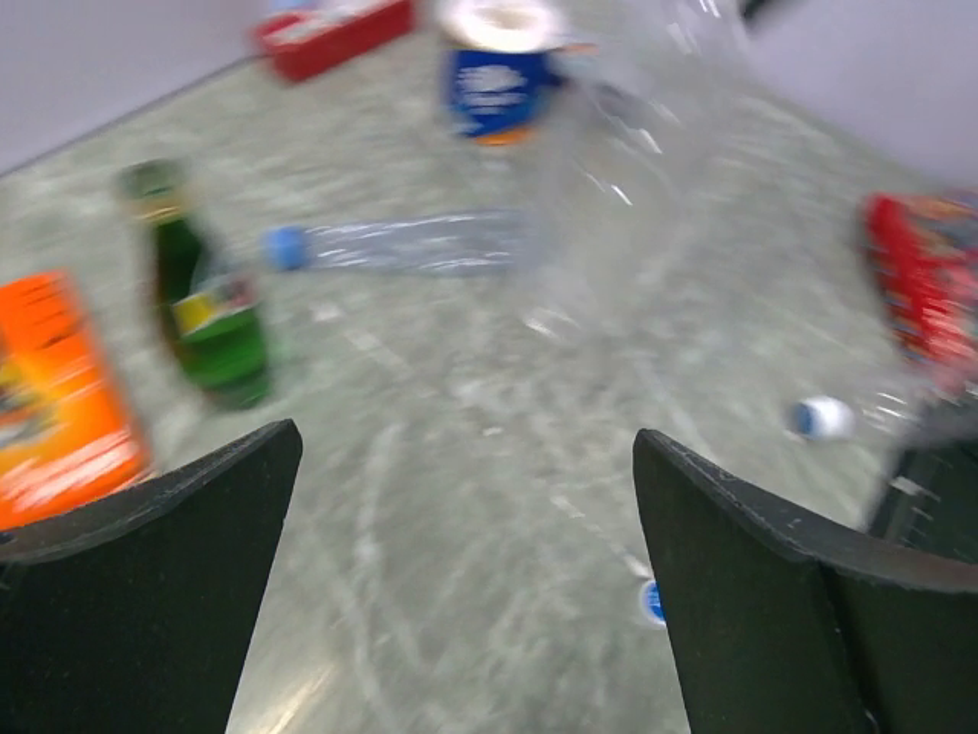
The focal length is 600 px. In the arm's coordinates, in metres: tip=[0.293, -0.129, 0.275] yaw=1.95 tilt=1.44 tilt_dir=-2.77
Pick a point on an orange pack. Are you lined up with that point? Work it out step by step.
Orange pack: at (72, 444)
Spot straight below the gripper: (431, 622)
Gap right in the image ≈ -0.232 m
Gap up in the image ≈ 0.090 m
Image right, in the arm's axes = (cos(yaw), sin(yaw)) = (cos(1.95), sin(1.95)) = (-0.370, 0.929)
Image up, in the arm's axes = (-sin(yaw), cos(yaw)) = (-0.929, -0.370)
Move = gap right × image right + gap up × image up = -0.232 × (-0.370, 0.929) + 0.090 × (-0.929, -0.370) = (0.002, -0.249) m
New position = tip + move = (0.293, -0.129) + (0.002, -0.249) = (0.295, -0.378) m
Distance to move = √(0.002² + (-0.249)²) = 0.249 m
Lined up (within 0.02 m)? 0.249 ≥ 0.02, so no
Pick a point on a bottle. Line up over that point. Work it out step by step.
Bottle: at (205, 305)
Spot straight below the gripper: (431, 622)
Gap right in the image ≈ -0.136 m
Gap up in the image ≈ 0.136 m
Image right, in the arm's axes = (cos(yaw), sin(yaw)) = (cos(1.95), sin(1.95)) = (-0.370, 0.929)
Image up, in the arm's axes = (-sin(yaw), cos(yaw)) = (-0.929, -0.370)
Move = gap right × image right + gap up × image up = -0.136 × (-0.370, 0.929) + 0.136 × (-0.929, -0.370) = (-0.076, -0.177) m
New position = tip + move = (0.293, -0.129) + (-0.076, -0.177) = (0.217, -0.306) m
Distance to move = √((-0.076)² + (-0.177)²) = 0.193 m
Lined up before moving (within 0.02 m)? 0.193 ≥ 0.02, so no
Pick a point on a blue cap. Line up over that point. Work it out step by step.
Blue cap: at (283, 240)
Spot straight below the gripper: (431, 622)
Gap right in the image ≈ -0.134 m
Gap up in the image ≈ 0.266 m
Image right, in the arm's axes = (cos(yaw), sin(yaw)) = (cos(1.95), sin(1.95)) = (-0.370, 0.929)
Image up, in the arm's axes = (-sin(yaw), cos(yaw)) = (-0.929, -0.370)
Move = gap right × image right + gap up × image up = -0.134 × (-0.370, 0.929) + 0.266 × (-0.929, -0.370) = (-0.198, -0.223) m
New position = tip + move = (0.293, -0.129) + (-0.198, -0.223) = (0.095, -0.352) m
Distance to move = √((-0.198)² + (-0.223)²) = 0.298 m
Lined up before moving (within 0.02 m)? 0.298 ≥ 0.02, so no
